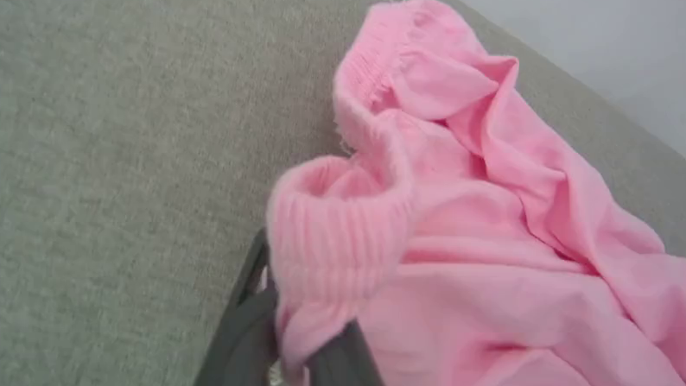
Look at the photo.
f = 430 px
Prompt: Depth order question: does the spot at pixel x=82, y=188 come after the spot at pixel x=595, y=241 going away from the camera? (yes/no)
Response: no

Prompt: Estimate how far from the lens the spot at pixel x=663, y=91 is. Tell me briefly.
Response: 24.5 inches from the camera.

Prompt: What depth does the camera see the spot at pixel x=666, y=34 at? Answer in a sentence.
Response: I'd say 21.2 inches.

